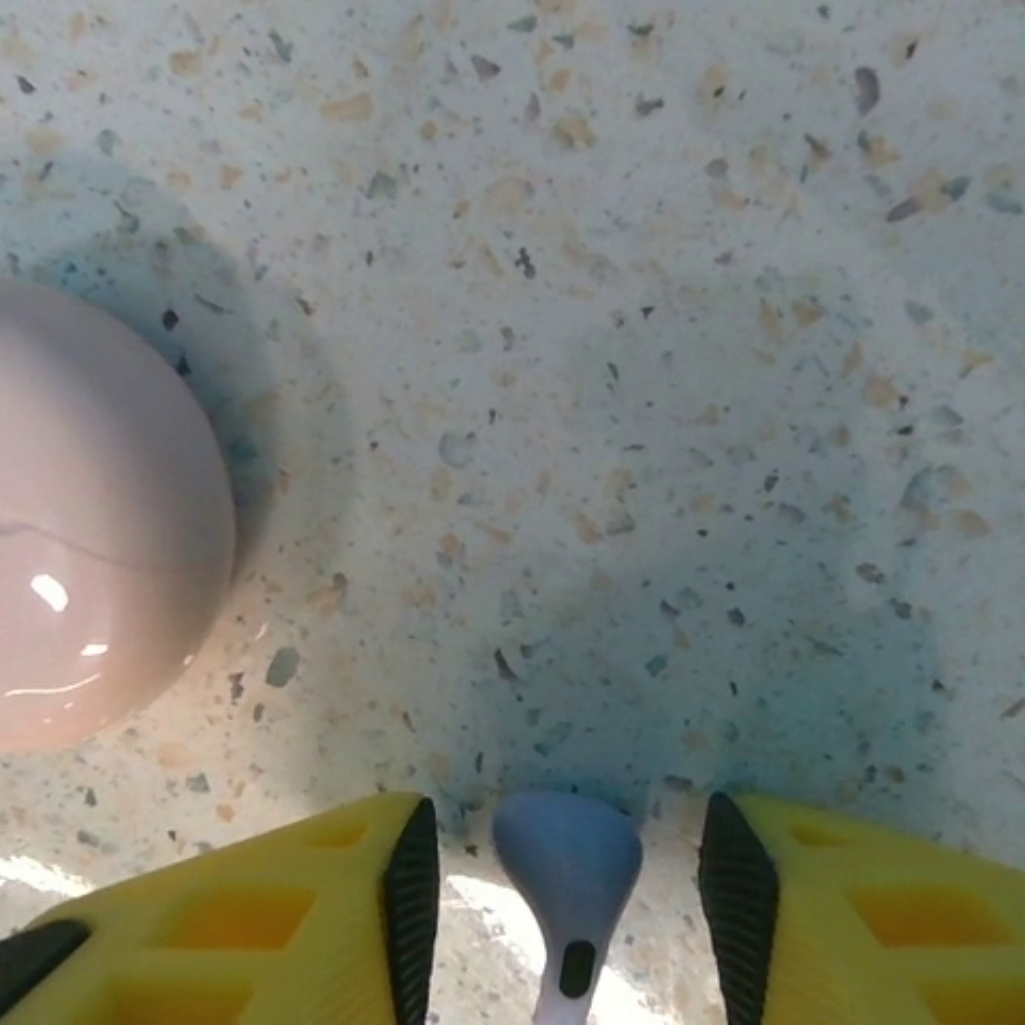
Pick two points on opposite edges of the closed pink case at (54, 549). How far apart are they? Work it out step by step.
Real size ≈ 4.7 cm
Edge pixels: (54, 289), (54, 746)
Apparent size = 746 − 289 = 457 px
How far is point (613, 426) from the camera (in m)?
0.09
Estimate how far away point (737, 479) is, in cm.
8.6
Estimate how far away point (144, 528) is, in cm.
7.9
